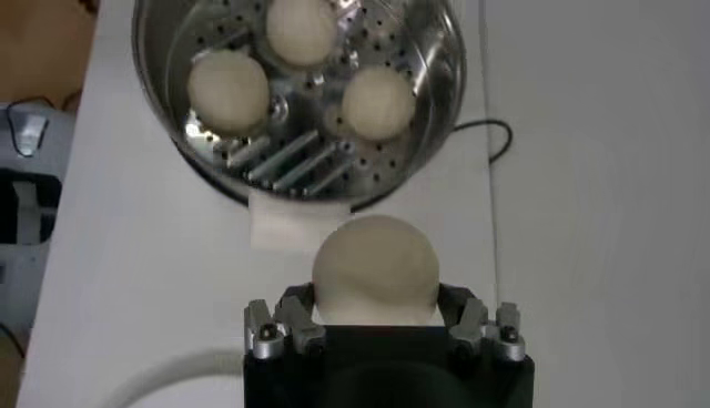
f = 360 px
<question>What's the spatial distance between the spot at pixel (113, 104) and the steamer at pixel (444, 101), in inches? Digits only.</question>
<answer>17.3</answer>
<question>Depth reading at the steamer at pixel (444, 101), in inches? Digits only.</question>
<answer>14.3</answer>
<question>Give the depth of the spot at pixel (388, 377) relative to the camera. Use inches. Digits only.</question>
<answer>5.1</answer>
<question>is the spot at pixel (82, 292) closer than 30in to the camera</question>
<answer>yes</answer>
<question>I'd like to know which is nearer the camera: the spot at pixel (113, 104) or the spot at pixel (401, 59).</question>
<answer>spot at pixel (401, 59)</answer>
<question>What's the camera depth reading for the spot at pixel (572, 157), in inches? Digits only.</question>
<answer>16.6</answer>
